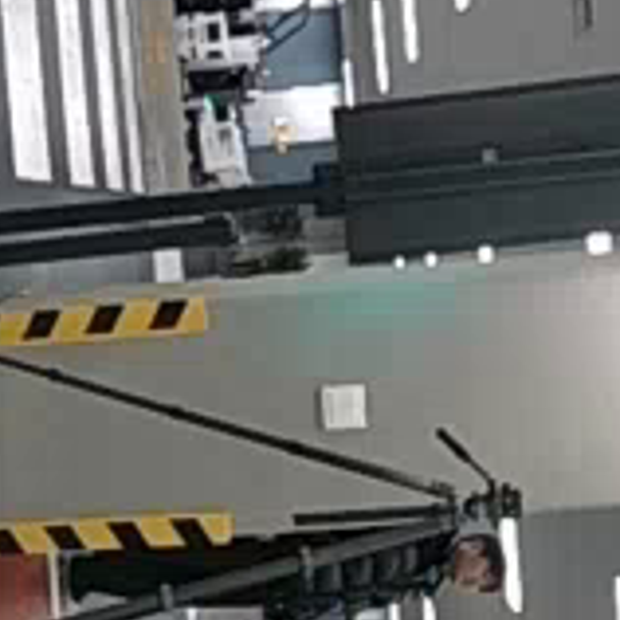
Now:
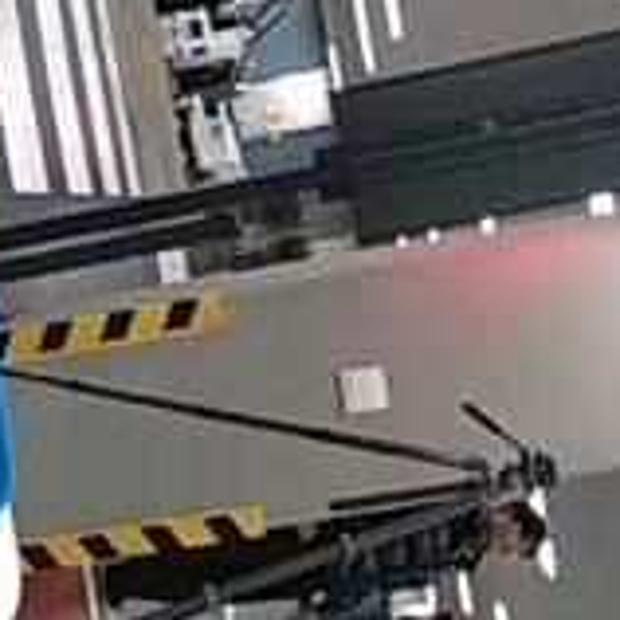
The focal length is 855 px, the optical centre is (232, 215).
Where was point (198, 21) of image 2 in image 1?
[216, 25]
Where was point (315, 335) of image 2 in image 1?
[300, 348]
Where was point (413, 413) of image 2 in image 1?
[390, 435]
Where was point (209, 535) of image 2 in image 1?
[176, 537]
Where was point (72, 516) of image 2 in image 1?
[40, 504]
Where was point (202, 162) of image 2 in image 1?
[206, 165]
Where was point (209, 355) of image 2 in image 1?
[193, 357]
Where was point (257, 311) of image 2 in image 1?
[243, 318]
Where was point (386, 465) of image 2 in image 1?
[354, 483]
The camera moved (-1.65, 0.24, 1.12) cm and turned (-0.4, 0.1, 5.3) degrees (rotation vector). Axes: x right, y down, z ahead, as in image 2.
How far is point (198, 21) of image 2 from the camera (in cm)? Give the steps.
Match in image 1: (216, 25)
Lens distortion: small
Corrected for the turn = (216, 25) rotated by (0.4, -0.1, -5.3) degrees = (197, 21)
Disparity in x = 197 − 198 = -1 px, too small to triangulate
Depth by eye ≈ 802.8 cm
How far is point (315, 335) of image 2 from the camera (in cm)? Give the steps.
Match in image 1: (300, 348)
Lens distortion: small
Corrected for the turn = (300, 348) rotated by (0.4, -0.1, -5.3) degrees = (310, 335)
Disparity in x = 310 − 315 = -5 px, too small to triangulate
Depth by eye ≈ 250.8 cm
